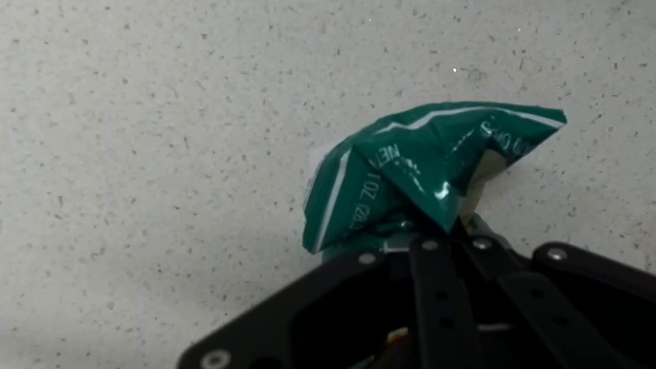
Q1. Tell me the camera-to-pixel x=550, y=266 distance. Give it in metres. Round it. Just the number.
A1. 0.11

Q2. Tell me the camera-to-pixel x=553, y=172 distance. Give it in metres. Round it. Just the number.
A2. 0.22

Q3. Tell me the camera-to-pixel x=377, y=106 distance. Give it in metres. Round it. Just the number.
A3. 0.22

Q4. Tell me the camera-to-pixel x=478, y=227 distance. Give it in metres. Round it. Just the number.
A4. 0.14

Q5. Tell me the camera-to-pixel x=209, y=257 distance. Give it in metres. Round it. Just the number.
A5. 0.23

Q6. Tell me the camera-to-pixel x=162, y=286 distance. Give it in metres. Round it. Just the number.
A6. 0.23

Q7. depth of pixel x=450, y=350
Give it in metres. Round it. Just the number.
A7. 0.08

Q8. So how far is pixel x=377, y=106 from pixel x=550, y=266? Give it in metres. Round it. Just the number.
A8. 0.12

